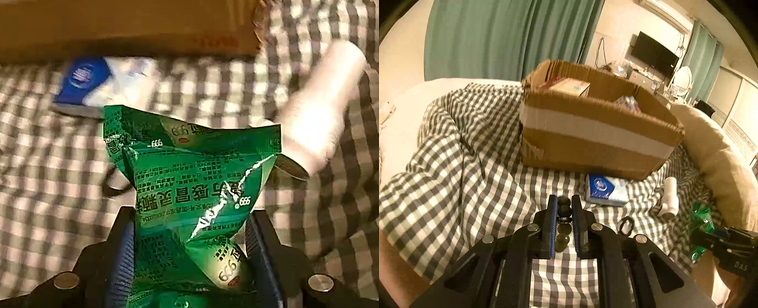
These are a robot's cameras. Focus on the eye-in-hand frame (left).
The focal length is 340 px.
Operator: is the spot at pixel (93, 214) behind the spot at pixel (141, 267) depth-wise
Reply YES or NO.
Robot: YES
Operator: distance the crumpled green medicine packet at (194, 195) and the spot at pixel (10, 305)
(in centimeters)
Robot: 6.8 centimeters
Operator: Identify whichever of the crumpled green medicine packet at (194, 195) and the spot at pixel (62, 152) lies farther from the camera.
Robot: the spot at pixel (62, 152)
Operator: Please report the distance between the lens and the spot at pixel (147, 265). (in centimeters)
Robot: 11.4 centimeters
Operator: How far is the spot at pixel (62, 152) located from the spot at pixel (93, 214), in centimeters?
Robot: 5.7 centimeters
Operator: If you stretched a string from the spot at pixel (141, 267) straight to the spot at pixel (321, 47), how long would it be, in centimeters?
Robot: 22.0 centimeters
